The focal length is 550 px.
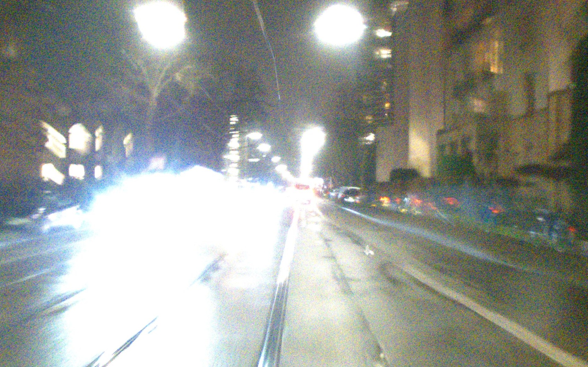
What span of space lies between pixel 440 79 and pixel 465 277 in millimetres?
46618

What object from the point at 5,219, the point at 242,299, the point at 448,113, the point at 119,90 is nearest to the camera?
the point at 242,299

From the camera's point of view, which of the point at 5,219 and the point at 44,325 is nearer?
the point at 44,325

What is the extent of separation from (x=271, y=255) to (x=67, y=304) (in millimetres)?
5366

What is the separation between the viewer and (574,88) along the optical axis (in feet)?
43.9

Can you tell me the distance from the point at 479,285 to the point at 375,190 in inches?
1184

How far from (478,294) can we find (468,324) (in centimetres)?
195

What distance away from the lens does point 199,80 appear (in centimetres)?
3156

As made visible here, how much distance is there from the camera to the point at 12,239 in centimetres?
1791

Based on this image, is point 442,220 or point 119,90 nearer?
point 442,220

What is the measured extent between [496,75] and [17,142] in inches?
1251

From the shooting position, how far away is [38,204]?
18846mm

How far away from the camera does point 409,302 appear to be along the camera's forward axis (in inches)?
284

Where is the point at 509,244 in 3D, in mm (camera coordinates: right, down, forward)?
(5538, 1503, 14007)

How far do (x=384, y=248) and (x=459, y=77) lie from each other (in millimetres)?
30552

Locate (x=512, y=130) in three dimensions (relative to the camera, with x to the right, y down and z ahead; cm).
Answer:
(1274, -295, 3186)

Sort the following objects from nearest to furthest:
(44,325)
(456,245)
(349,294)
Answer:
(44,325) < (349,294) < (456,245)

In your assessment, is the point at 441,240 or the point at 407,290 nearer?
the point at 407,290

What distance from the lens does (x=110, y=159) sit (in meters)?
57.2

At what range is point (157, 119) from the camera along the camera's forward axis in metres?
32.8

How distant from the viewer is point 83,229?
2169cm

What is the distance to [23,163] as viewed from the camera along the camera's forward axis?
3881 centimetres

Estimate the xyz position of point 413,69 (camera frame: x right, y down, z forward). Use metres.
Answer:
(13.41, -12.12, 61.34)
